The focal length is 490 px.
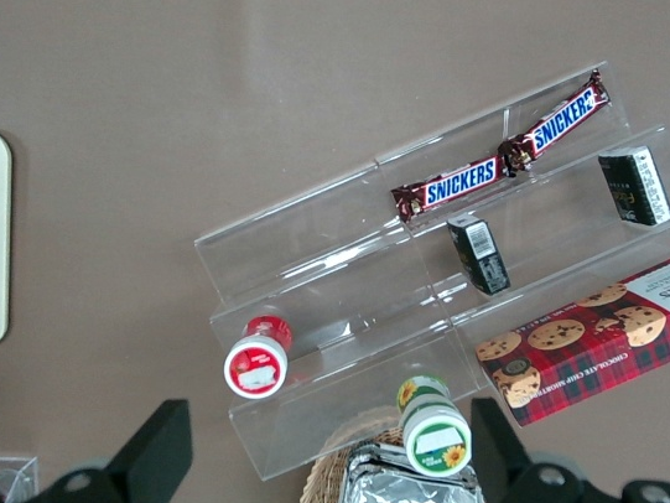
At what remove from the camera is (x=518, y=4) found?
1.744ft

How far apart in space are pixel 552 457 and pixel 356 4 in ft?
2.015

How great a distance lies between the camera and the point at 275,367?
0.405 meters

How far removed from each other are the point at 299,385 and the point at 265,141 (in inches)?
10.57

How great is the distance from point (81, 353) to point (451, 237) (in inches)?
17.78

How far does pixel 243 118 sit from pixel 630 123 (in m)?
0.449

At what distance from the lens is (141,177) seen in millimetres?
565

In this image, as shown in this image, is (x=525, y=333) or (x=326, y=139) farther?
(x=326, y=139)

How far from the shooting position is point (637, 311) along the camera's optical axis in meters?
0.367

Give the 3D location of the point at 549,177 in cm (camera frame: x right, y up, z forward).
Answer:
(25.2, 8.7, 56.1)

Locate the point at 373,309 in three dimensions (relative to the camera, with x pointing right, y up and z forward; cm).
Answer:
(4.6, -6.9, 59.2)

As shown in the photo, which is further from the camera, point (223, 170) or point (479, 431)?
point (223, 170)

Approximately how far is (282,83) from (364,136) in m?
0.108

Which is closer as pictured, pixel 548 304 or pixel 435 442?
pixel 435 442

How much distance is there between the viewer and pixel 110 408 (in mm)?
612

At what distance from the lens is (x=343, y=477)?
558 mm

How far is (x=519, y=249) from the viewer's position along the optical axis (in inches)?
22.92

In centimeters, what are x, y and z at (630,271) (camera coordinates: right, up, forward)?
(27.5, -1.9, 44.3)

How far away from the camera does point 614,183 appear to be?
47.9 cm

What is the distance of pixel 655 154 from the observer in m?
0.476

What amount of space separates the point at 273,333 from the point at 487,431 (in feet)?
1.146

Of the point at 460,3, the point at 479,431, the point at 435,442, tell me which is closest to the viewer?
the point at 479,431

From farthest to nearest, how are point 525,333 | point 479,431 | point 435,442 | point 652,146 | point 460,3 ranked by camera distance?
point 460,3 → point 652,146 → point 525,333 → point 435,442 → point 479,431
